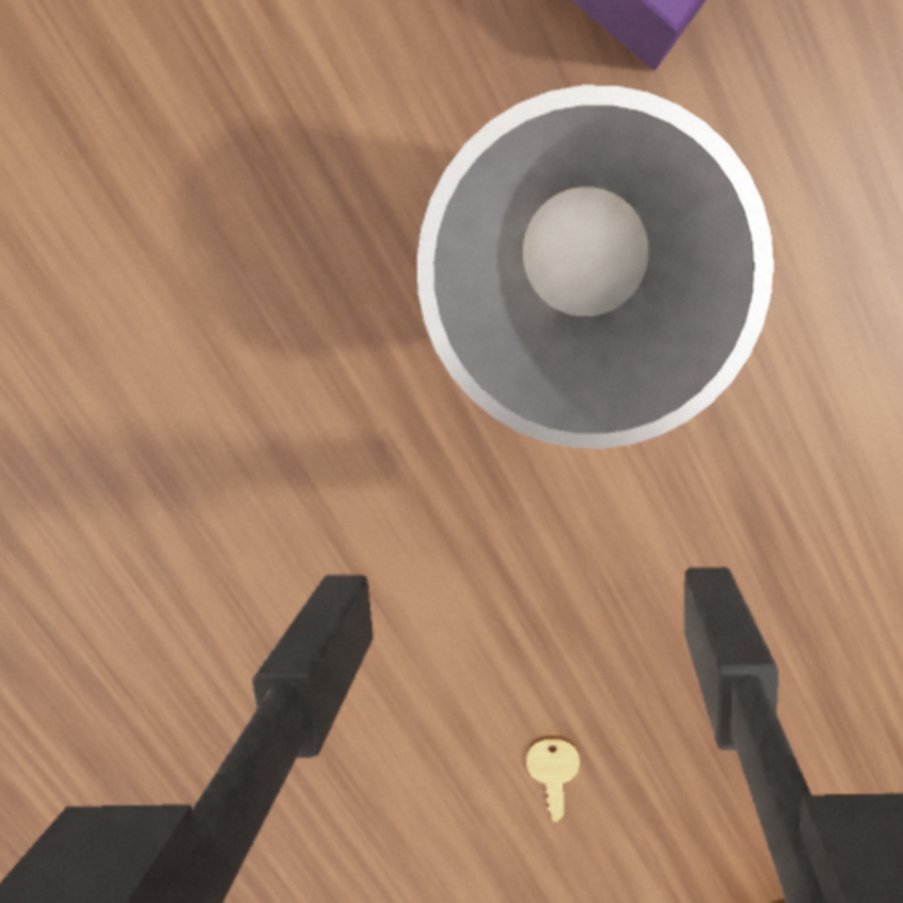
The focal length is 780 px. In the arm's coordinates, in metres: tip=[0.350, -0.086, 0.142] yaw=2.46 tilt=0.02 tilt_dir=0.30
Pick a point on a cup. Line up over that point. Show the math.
Cup: at (595, 266)
Where the gripper would land: (545, 448)
Gap right in the image: about 0.018 m
Gap up in the image: about 0.064 m
Image right, in the arm's axes = (cos(yaw), sin(yaw)) = (cos(2.46), sin(2.46)) = (-0.777, 0.630)
Image up, in the arm's axes = (-sin(yaw), cos(yaw)) = (-0.630, -0.777)
Move = gap right * image right + gap up * image up = 0.018 * (-0.777, 0.630) + 0.064 * (-0.630, -0.777) = (-0.054, -0.038) m
Goal = tip + move = (0.350, -0.086) + (-0.054, -0.038) = (0.296, -0.124) m
Length of the move = sqrt((-0.054)^2 + (-0.038)^2) = 0.066 m
Lined up before the move (within 0.02 m)? 0.066 >= 0.02, so no
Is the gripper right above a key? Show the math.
Key: at (554, 768)
Where the gripper would land: (545, 448)
Gap right in the image: about 0.000 m
Gap up in the image: about -0.133 m
Image right, in the arm's axes = (cos(yaw), sin(yaw)) = (cos(2.46), sin(2.46)) = (-0.777, 0.630)
Image up, in the arm's axes = (-sin(yaw), cos(yaw)) = (-0.630, -0.777)
Move = gap right * image right + gap up * image up = 0.000 * (-0.777, 0.630) + (-0.133) * (-0.630, -0.777) = (0.084, 0.103) m
Goal = tip + move = (0.350, -0.086) + (0.084, 0.103) = (0.434, 0.017) m
Length of the move = sqrt(0.084^2 + 0.103^2) = 0.133 m
Lined up (within 0.02 m)? 0.133 >= 0.02, so no
